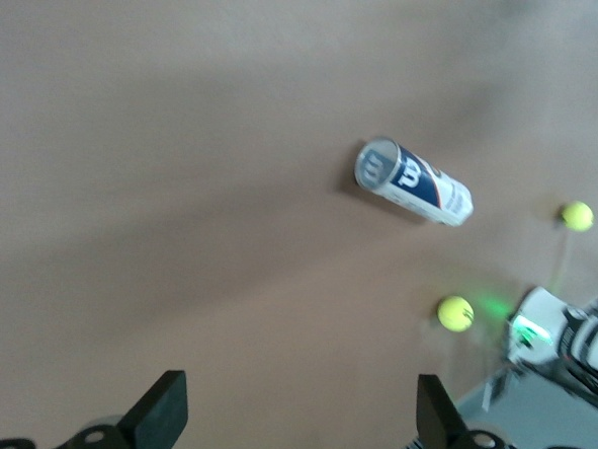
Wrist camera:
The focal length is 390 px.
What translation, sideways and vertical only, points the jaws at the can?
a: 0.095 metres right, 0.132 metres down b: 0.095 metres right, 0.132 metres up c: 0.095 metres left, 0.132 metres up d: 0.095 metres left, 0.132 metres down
b
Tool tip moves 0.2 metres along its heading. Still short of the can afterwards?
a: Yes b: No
a
